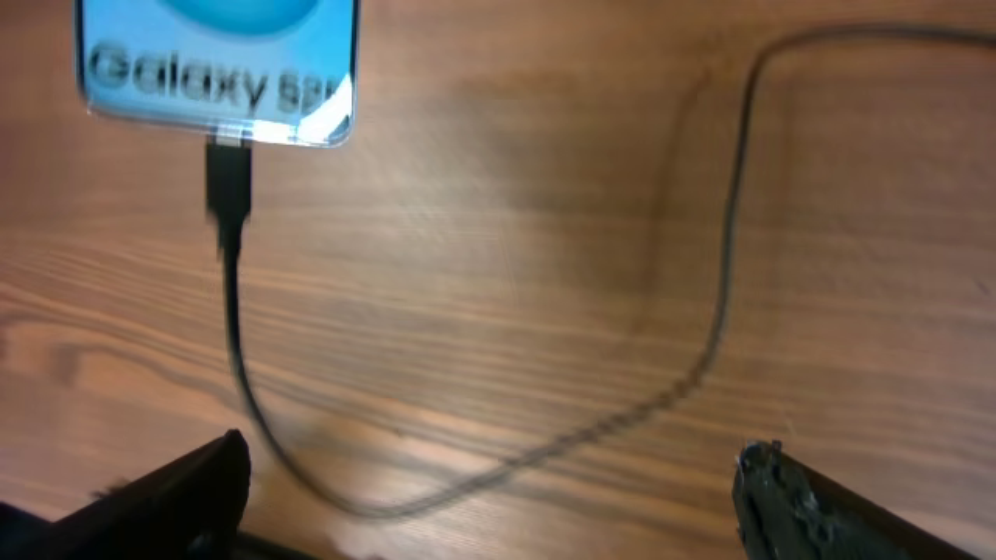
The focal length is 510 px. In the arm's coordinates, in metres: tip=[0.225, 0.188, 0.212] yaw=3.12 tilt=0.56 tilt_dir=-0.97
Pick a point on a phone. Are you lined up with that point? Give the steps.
Phone: at (234, 69)
Where the gripper would land: (620, 344)
Error right in the image ≈ -0.083 m
Error up in the image ≈ 0.092 m
Image right, in the arm's axes = (cos(yaw), sin(yaw)) = (cos(3.12), sin(3.12)) = (-1.000, 0.022)
Image up, in the arm's axes = (-sin(yaw), cos(yaw)) = (-0.022, -1.000)
Move = error right * image right + error up * image up = -0.083 * (-1.000, 0.022) + 0.092 * (-0.022, -1.000) = (0.081, -0.094) m
New position = tip + move = (0.225, 0.188) + (0.081, -0.094) = (0.306, 0.094) m
Length of the move = sqrt(0.081^2 + (-0.094)^2) = 0.124 m
Lined up (within 0.02 m)? 0.124 >= 0.02, so no
